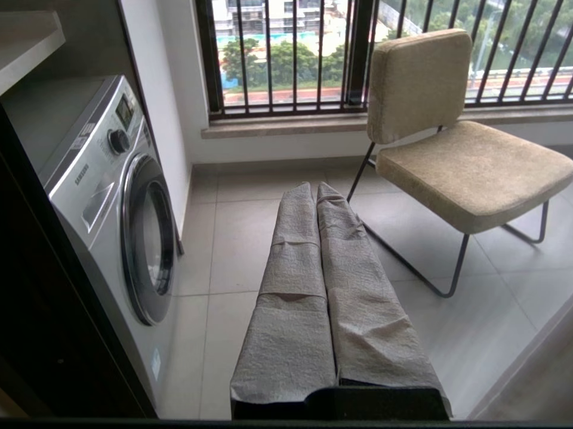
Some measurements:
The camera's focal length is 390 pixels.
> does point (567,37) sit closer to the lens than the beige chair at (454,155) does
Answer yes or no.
no
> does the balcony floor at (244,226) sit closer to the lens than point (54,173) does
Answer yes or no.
no
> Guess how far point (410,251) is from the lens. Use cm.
around 168.2 cm
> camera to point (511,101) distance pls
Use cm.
around 215.6 cm
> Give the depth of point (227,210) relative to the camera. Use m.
around 1.892 m
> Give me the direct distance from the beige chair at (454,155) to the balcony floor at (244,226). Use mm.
around 936 mm
